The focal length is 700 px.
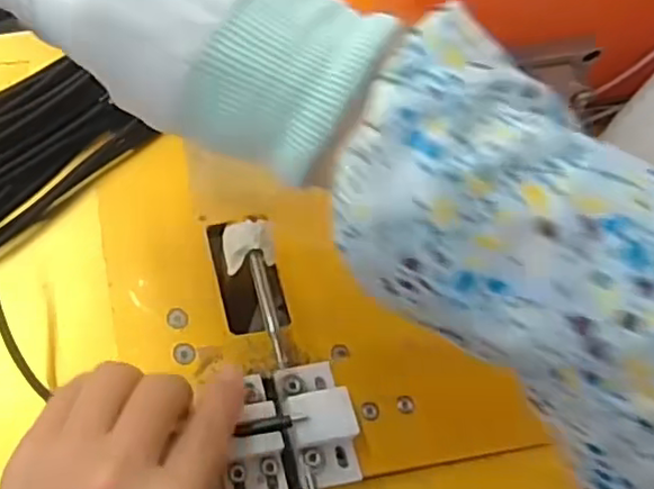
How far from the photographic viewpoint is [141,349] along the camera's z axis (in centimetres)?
32.3

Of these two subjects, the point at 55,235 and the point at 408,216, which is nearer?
the point at 408,216

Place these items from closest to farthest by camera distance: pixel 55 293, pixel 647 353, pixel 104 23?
pixel 104 23 < pixel 647 353 < pixel 55 293

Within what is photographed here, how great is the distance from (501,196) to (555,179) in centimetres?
1.5

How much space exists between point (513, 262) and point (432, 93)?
0.05m

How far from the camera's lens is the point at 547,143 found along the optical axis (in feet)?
0.68

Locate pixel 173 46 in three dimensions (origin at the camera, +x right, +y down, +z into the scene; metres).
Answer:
(-0.043, -0.056, 0.190)

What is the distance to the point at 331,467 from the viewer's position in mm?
307

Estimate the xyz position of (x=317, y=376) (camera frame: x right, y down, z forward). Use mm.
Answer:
(-7, 58, 323)

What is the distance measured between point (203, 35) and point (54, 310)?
0.18m

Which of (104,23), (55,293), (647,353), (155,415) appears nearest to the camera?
(104,23)

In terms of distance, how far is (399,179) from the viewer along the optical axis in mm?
197

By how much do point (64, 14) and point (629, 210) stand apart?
16.0cm

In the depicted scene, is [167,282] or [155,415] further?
[167,282]

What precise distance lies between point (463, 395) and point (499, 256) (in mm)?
140

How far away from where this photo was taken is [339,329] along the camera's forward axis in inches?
13.69

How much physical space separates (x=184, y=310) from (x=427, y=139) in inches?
7.03

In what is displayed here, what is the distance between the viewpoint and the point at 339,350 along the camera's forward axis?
0.34 meters

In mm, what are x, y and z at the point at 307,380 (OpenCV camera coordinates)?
(-11, 60, 321)

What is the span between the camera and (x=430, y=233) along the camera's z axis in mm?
202

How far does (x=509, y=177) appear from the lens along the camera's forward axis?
204mm

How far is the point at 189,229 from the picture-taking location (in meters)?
0.35

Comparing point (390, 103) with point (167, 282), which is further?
point (167, 282)
